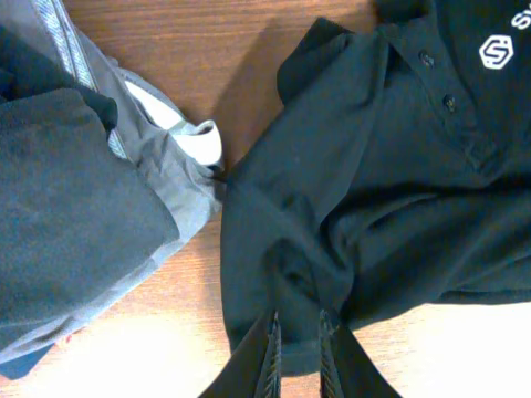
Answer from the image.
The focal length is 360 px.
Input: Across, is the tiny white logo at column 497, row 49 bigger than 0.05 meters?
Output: No
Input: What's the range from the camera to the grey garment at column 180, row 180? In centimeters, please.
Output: 25.8 centimeters
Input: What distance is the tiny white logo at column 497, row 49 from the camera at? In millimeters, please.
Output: 259 millimeters
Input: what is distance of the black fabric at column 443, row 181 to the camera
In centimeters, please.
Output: 27.8 centimeters
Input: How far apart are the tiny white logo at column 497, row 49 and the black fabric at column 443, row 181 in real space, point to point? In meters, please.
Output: 0.103 meters
